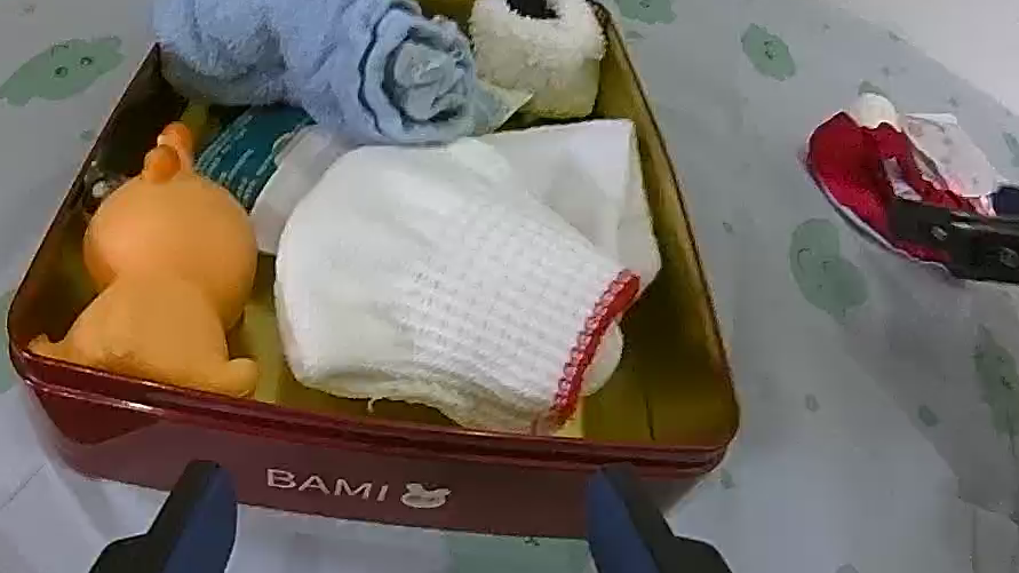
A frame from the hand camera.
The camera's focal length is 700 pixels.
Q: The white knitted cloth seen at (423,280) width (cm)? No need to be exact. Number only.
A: 9
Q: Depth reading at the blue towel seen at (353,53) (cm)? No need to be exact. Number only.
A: 19
